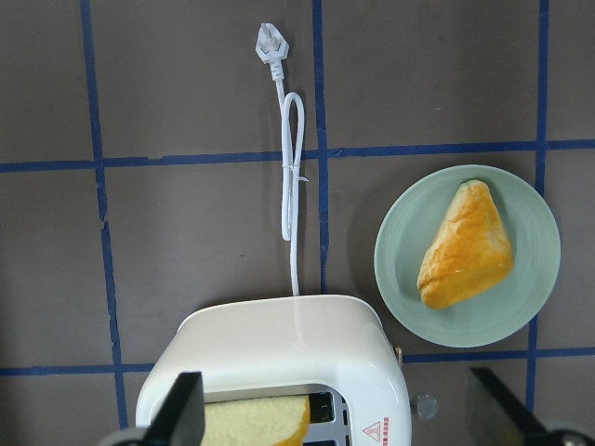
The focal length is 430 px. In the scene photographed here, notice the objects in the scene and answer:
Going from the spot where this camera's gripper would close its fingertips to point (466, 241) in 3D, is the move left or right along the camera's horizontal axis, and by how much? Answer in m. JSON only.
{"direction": "right", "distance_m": 0.154}

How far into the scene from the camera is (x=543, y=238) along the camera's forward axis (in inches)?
18.35

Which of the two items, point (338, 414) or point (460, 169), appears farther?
point (460, 169)

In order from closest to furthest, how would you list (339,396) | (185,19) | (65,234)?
(339,396)
(185,19)
(65,234)

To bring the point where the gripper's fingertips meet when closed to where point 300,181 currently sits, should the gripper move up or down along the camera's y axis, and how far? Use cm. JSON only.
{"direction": "up", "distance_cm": 10.3}

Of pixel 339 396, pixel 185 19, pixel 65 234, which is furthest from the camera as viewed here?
pixel 65 234

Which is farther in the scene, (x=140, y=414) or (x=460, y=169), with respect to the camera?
(x=460, y=169)

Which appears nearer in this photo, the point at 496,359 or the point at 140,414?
the point at 140,414

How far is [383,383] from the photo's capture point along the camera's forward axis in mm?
335

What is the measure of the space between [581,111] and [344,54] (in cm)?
26.4

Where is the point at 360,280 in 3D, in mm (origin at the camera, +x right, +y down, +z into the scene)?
(65, 68, 489)

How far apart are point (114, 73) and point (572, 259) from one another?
0.55m

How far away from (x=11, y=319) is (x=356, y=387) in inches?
16.32

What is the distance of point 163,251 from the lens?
0.49 meters

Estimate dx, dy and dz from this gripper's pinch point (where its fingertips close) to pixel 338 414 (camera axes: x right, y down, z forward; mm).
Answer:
(18, 95, 183)

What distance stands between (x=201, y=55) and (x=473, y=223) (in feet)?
1.09

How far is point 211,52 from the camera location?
17.92 inches

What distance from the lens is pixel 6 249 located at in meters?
0.49

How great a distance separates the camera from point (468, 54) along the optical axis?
454 millimetres

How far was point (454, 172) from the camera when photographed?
45.6cm

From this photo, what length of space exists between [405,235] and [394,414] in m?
0.20

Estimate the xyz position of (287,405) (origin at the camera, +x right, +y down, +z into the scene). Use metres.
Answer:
(-0.012, 0.141, 0.327)

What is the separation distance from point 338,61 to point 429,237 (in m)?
0.21

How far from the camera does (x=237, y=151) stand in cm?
47.0

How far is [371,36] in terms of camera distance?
1.484 feet

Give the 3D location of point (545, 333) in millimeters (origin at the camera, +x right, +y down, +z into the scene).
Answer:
(281, 131, 496)

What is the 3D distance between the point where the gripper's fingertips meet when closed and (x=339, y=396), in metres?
0.20
